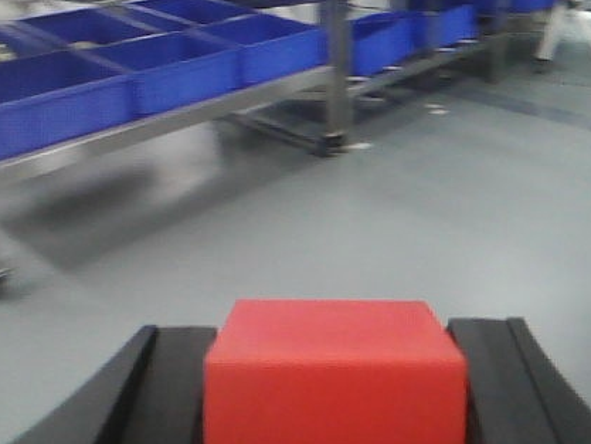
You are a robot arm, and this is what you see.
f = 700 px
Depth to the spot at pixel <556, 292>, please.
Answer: 2039 millimeters
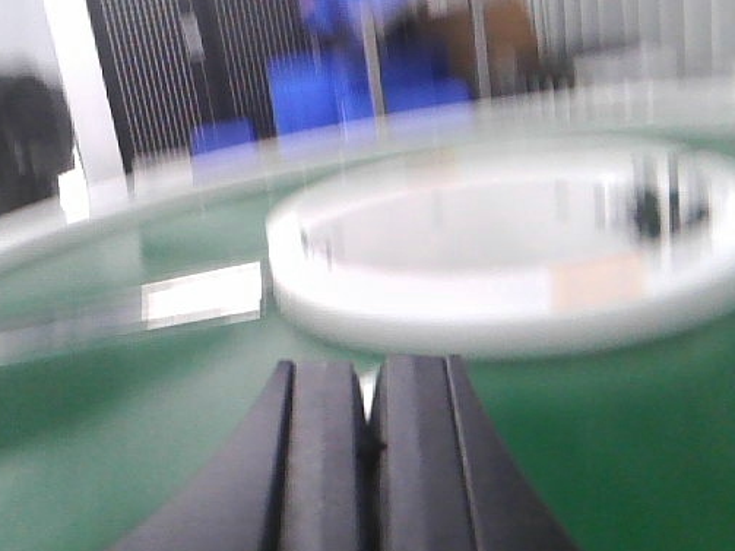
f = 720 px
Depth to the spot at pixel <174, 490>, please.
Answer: 492 millimeters
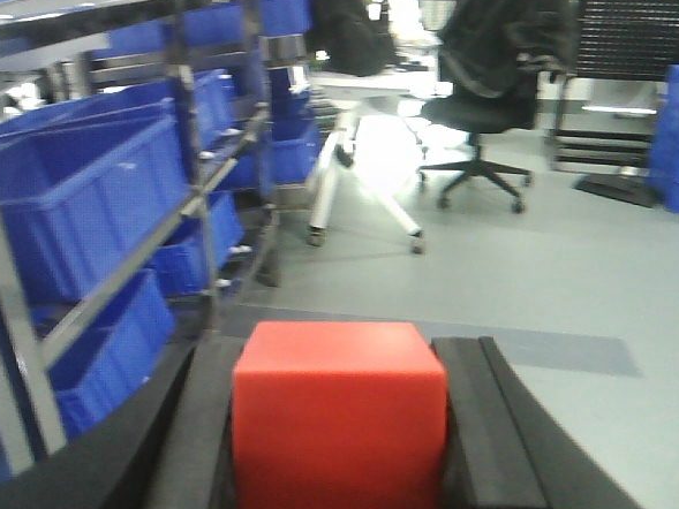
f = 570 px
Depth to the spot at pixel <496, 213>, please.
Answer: 2865 millimeters
